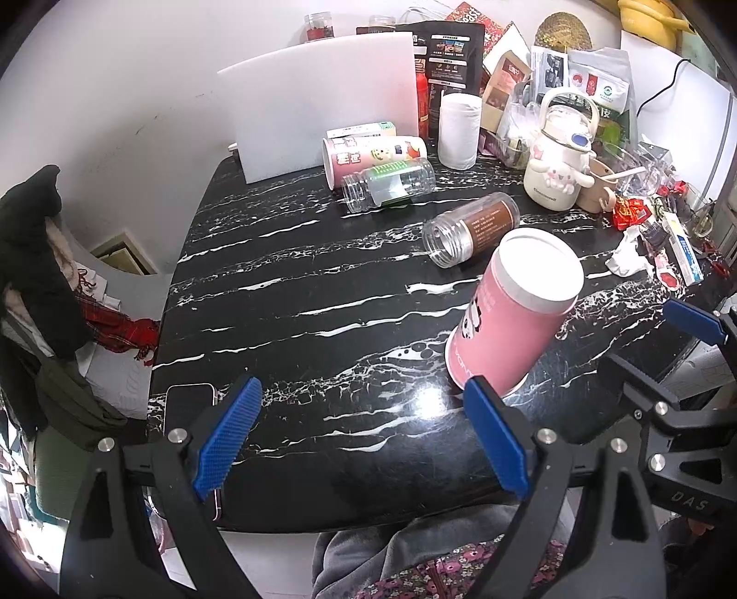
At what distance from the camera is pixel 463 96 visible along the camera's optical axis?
0.382 m

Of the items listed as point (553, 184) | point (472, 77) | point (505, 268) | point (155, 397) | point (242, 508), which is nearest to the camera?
point (505, 268)

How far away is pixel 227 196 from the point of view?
1.640ft

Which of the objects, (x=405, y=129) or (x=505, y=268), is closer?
(x=505, y=268)

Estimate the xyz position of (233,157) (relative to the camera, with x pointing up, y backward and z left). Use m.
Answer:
(0.360, -0.622, 0.340)

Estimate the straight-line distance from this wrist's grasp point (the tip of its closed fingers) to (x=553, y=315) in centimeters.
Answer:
11.4

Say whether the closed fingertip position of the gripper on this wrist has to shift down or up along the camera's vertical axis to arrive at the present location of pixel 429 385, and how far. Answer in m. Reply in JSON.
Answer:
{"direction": "down", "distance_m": 0.049}

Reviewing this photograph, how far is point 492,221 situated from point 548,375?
18.1 centimetres

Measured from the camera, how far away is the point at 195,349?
11.73 inches

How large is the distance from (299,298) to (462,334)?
0.191 meters

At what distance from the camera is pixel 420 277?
1.068 ft

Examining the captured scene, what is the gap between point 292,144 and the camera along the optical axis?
0.476 m

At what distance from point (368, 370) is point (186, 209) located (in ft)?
2.644

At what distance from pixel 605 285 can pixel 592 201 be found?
175 mm

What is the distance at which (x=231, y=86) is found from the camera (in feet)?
1.207

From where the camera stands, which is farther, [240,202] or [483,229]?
[240,202]

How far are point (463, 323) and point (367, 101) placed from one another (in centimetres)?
43.7

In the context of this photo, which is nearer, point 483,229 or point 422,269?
point 483,229

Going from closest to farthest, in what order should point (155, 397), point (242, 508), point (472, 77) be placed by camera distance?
point (242, 508) < point (155, 397) < point (472, 77)

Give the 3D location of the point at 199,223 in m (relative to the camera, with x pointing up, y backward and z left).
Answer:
(0.135, -0.458, 0.310)

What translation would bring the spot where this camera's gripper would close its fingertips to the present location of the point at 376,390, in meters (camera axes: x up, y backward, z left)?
(-0.053, -0.123, -0.012)

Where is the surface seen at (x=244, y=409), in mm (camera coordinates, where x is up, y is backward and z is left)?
(-44, -97, 46)

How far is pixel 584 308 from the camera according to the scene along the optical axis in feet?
0.892

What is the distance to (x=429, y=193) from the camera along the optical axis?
0.409 meters

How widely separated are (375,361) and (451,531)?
0.277 meters

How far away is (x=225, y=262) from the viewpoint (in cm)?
38.0

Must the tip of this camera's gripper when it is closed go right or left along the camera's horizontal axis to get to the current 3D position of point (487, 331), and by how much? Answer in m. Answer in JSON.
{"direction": "right", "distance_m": 0.084}
